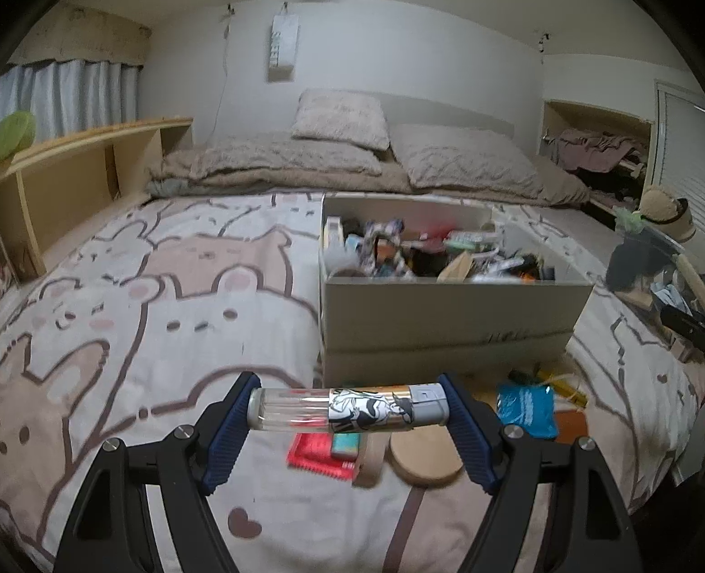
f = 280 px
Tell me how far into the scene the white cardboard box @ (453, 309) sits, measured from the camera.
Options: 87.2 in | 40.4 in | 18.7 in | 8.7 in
8.7 in
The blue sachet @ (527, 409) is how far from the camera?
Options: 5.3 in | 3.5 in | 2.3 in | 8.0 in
8.0 in
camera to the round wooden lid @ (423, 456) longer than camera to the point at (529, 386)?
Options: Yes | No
No
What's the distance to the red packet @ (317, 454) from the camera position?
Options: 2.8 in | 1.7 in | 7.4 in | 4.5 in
7.4 in
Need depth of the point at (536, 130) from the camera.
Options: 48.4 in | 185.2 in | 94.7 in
48.4 in
